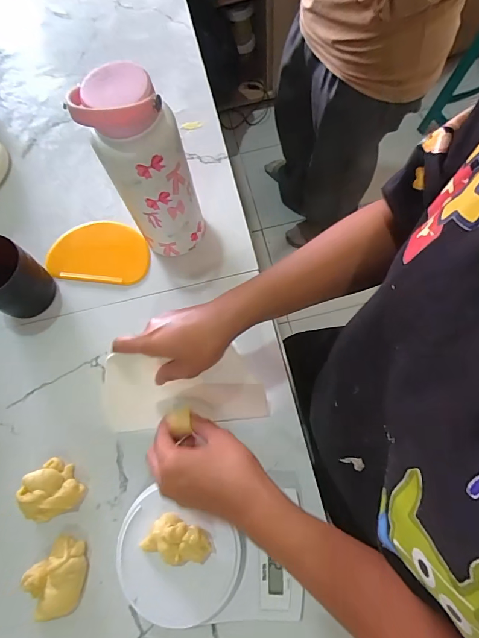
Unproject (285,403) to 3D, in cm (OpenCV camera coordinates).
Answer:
(5.6, 10.4, 46.1)

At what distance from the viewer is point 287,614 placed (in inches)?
14.88

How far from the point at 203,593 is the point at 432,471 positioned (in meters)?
0.31

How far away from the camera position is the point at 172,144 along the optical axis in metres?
0.39

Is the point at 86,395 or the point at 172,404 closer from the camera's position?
the point at 172,404

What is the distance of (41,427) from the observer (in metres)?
0.48

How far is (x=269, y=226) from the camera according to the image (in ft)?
5.04

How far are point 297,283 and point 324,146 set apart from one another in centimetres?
67.5

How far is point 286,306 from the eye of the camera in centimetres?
36.9

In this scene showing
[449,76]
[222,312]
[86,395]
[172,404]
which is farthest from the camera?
[449,76]

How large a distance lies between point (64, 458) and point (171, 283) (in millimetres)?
260

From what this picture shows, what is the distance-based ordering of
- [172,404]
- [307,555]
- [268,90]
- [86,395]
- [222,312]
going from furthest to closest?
[268,90]
[86,395]
[172,404]
[222,312]
[307,555]

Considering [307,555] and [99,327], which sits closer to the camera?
[307,555]

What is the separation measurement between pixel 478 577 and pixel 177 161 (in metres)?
0.41

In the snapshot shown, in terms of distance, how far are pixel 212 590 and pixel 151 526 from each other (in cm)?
8.7

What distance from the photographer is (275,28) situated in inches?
62.58

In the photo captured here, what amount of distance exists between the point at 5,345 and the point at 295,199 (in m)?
1.25

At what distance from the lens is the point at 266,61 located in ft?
5.57

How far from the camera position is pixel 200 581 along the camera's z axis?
1.249ft

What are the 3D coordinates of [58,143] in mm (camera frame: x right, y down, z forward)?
(-304, -295, 634)

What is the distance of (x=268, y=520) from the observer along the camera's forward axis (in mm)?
303

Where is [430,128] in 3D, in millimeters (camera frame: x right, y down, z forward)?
(806, -806, 1592)
